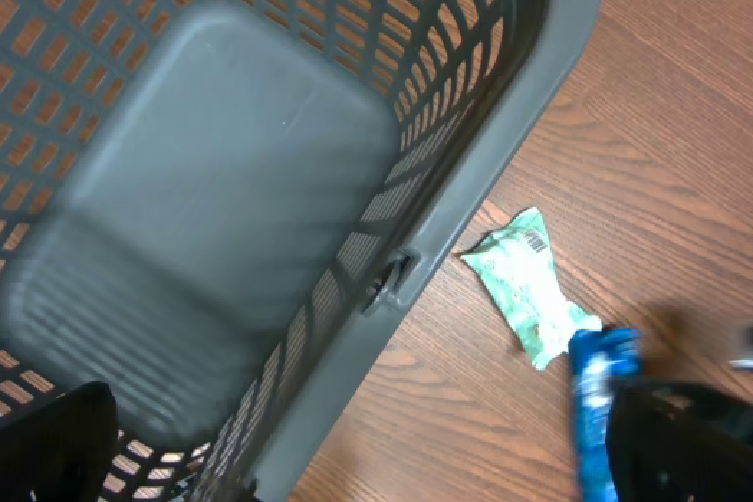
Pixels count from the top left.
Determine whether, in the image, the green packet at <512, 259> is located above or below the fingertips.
above
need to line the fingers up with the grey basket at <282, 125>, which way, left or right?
left
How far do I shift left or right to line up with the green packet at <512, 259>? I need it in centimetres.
14.6 centimetres to the right
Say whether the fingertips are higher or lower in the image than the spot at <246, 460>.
higher
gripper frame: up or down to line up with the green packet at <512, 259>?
down
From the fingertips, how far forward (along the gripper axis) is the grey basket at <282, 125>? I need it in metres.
0.351 metres
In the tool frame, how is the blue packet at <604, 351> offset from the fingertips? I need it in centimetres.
22.3 centimetres to the right, then 19.7 centimetres down, then 26.2 centimetres forward
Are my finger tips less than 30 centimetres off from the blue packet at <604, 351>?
no
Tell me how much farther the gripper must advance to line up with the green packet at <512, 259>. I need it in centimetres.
31.6 centimetres
